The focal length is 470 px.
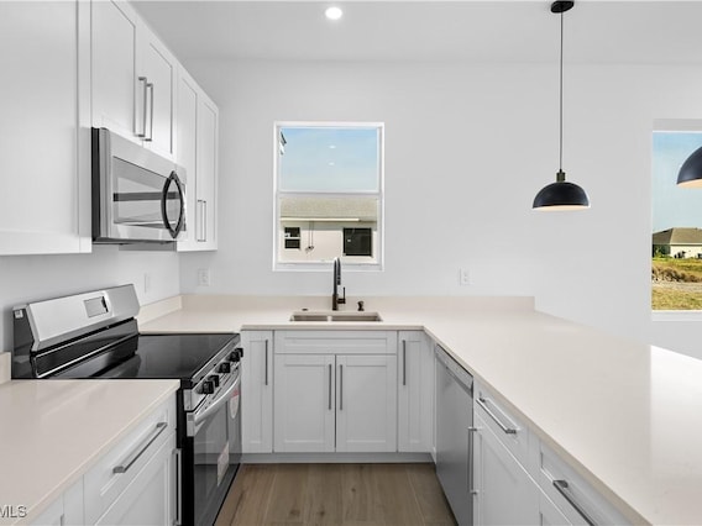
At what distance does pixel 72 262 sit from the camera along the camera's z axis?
6.56 feet

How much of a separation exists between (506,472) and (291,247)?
2.30 metres

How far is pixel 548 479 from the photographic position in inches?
47.6

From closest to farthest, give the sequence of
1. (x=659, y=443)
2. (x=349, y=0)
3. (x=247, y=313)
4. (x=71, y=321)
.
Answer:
(x=659, y=443)
(x=71, y=321)
(x=349, y=0)
(x=247, y=313)

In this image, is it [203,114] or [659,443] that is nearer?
[659,443]

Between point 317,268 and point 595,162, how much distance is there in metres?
2.13

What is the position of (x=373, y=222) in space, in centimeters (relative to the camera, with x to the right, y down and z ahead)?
(17, -30, 350)

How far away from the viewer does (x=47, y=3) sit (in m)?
1.33

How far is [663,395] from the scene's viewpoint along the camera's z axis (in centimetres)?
142

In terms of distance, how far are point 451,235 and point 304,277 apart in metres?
1.10

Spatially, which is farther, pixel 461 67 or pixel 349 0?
pixel 461 67

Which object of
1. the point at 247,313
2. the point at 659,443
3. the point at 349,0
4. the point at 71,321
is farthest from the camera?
the point at 247,313

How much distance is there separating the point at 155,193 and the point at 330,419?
161 centimetres

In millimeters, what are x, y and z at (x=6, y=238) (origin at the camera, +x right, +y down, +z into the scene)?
(-873, -61, 1165)

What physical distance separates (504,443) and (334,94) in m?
2.61

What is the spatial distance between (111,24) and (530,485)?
2.08 m

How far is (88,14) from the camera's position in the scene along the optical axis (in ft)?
5.12

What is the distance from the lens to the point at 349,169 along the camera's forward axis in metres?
3.48

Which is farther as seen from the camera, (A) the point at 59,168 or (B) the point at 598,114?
(B) the point at 598,114

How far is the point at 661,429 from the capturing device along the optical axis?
116 cm

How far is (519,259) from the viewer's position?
3.43 meters

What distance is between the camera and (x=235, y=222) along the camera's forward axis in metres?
3.32

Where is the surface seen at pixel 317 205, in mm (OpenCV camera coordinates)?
(-254, -427, 3482)
